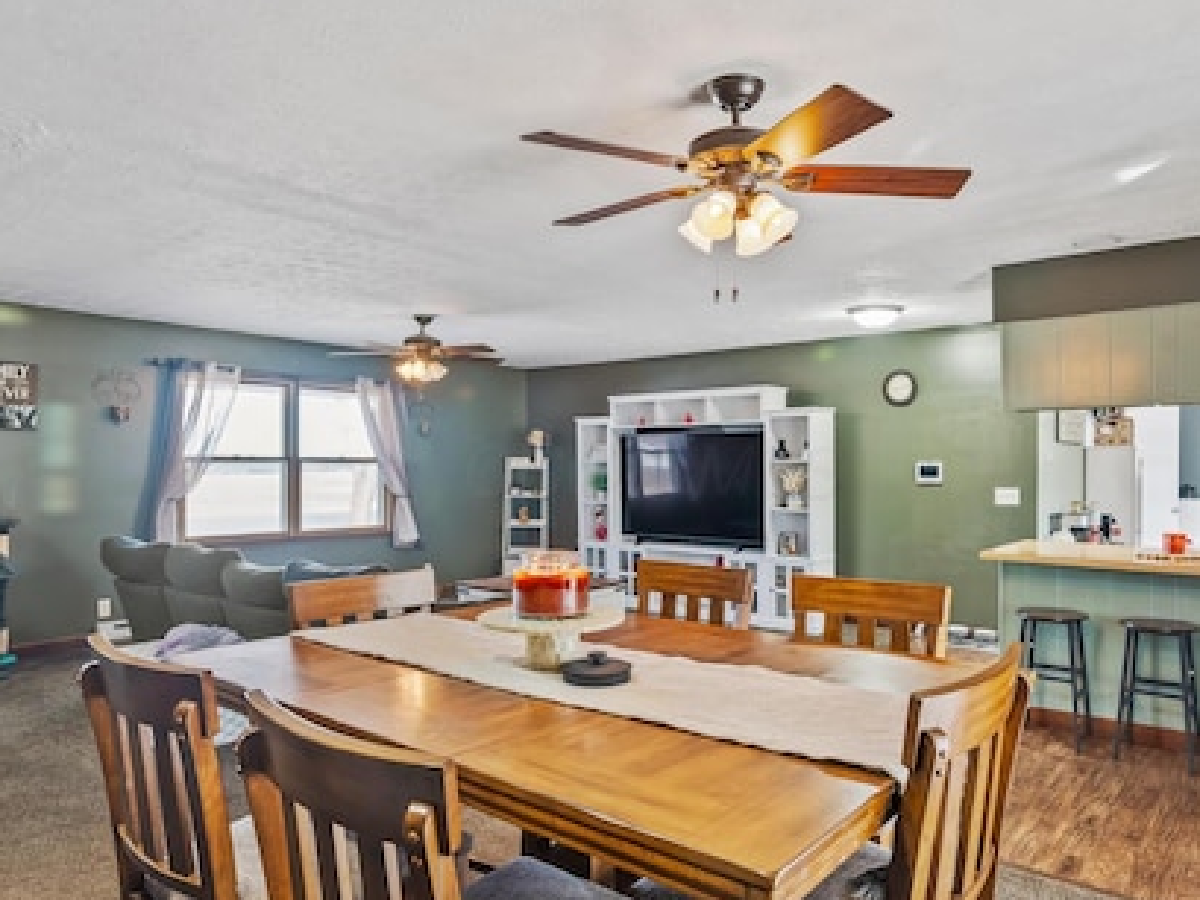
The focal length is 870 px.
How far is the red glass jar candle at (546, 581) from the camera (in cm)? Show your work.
Endpoints: (511, 585), (590, 585)
Actual span ≈ 17.7 cm
Apparent span = 590 − 511 = 79 px
Distance = focal length × actual span ÷ apparent span = 870 × 17.7 ÷ 79 = 194.9 cm
